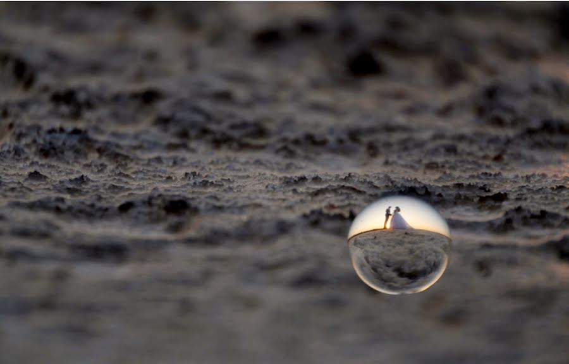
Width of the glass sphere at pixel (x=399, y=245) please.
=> ~80mm
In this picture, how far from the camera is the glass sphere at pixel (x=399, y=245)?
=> ~662mm
